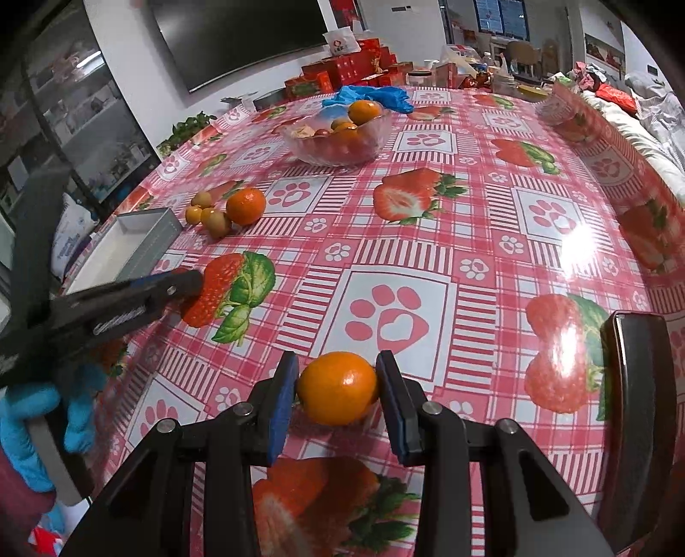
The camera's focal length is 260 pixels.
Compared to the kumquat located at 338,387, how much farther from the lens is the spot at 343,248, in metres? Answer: 0.098
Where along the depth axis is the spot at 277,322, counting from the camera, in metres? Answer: 0.170
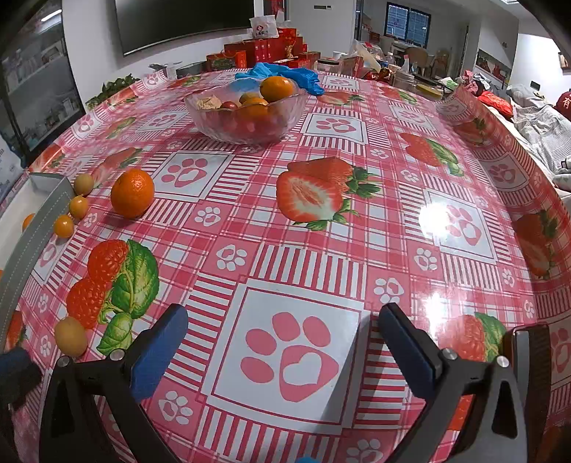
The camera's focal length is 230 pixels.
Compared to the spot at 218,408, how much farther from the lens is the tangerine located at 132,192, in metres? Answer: 0.059
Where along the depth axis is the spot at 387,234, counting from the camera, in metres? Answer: 0.147
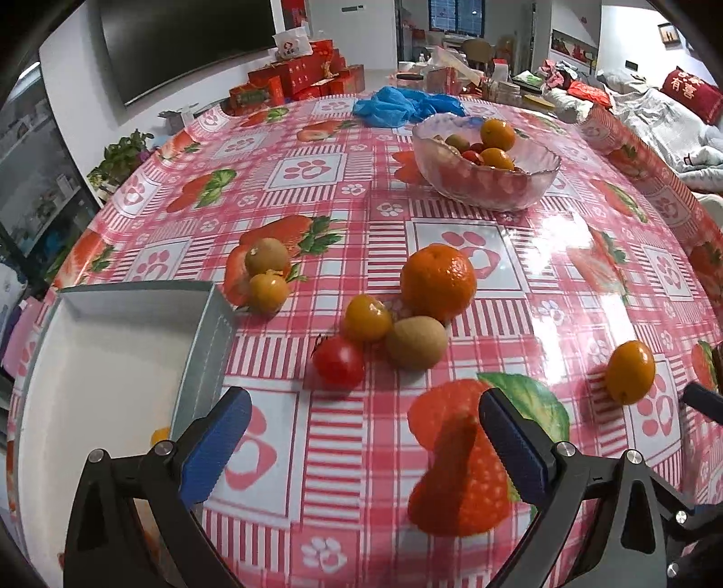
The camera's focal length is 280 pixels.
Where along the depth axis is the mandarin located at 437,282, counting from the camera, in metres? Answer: 0.127
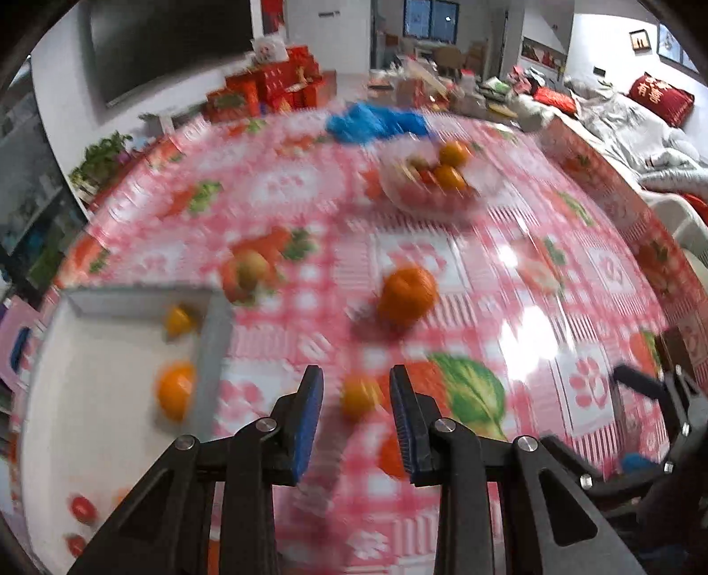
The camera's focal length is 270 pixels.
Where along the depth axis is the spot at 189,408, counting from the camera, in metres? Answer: 0.114
